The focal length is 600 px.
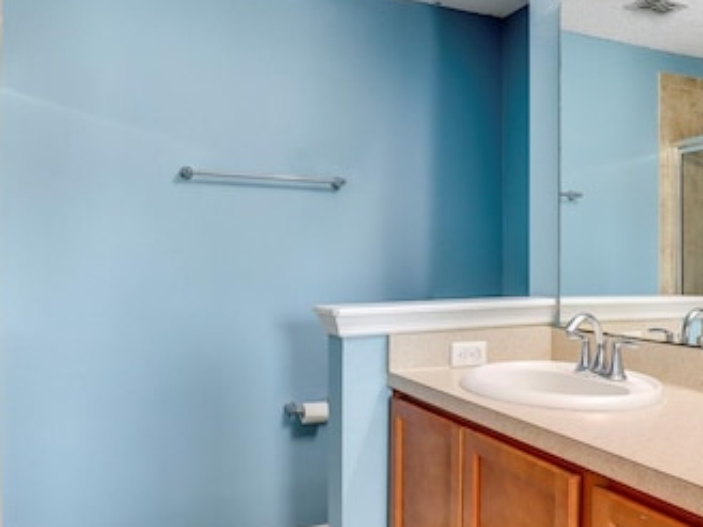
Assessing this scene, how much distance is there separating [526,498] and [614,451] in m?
0.26

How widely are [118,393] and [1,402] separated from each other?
14.4 inches

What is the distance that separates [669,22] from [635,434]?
3.61 ft

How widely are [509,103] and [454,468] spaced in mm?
2008

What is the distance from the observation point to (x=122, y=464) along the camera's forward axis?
7.49 ft

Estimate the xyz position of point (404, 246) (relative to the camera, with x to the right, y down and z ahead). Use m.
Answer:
(0.25, -0.08, 2.69)

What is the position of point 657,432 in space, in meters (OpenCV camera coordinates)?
(0.54, 0.29, 1.01)

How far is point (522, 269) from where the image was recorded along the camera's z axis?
274cm

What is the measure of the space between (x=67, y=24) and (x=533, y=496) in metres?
2.18

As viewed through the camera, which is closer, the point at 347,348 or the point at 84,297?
the point at 347,348

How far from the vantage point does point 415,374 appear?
156 cm

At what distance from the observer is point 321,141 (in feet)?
8.36

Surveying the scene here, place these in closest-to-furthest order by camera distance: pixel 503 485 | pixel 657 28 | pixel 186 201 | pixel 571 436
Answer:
pixel 571 436
pixel 503 485
pixel 657 28
pixel 186 201

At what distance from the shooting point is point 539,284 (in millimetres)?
1961

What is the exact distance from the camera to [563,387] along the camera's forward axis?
1501 mm

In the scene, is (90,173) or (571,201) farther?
(90,173)

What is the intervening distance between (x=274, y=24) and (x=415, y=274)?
1.22m

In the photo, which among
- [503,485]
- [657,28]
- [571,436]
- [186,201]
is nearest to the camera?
[571,436]

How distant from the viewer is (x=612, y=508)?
924mm

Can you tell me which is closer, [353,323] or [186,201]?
[353,323]

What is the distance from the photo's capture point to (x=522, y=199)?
2.72 meters

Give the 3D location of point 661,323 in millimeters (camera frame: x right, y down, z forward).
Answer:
(815, 157, 1518)

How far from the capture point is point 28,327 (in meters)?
2.18
